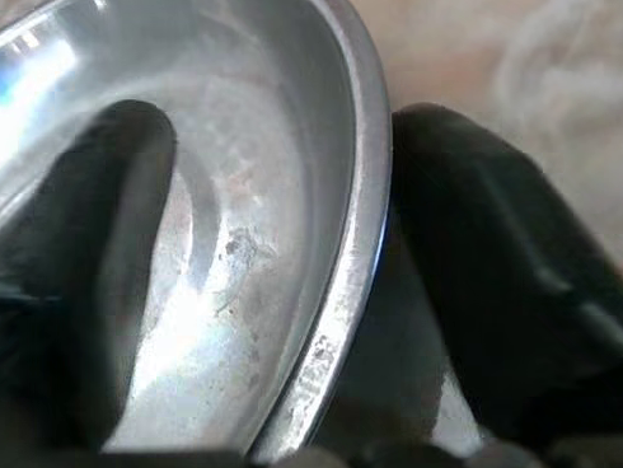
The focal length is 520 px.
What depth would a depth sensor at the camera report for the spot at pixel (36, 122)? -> 177 millimetres
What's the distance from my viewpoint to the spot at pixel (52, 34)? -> 167 millimetres
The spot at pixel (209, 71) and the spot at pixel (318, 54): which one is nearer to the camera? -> The spot at pixel (318, 54)
